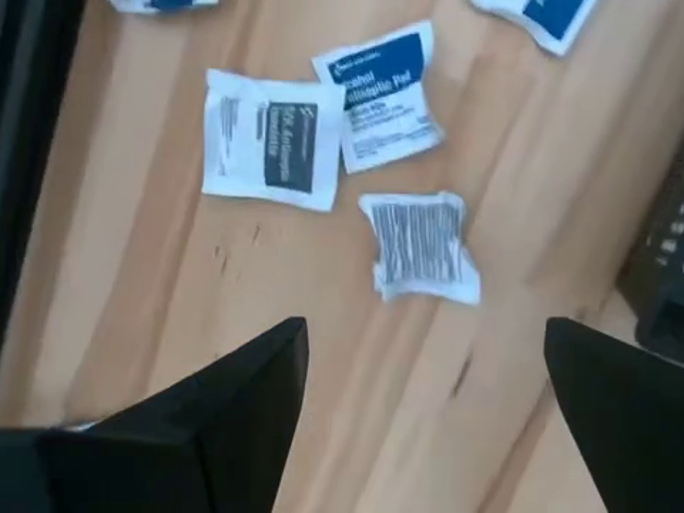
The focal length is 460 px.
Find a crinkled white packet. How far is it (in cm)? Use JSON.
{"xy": [425, 265], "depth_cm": 19.7}
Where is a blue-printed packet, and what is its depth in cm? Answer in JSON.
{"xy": [394, 130], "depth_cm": 18.9}
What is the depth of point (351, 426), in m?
0.21
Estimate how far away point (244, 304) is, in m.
0.20
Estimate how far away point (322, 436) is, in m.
0.22
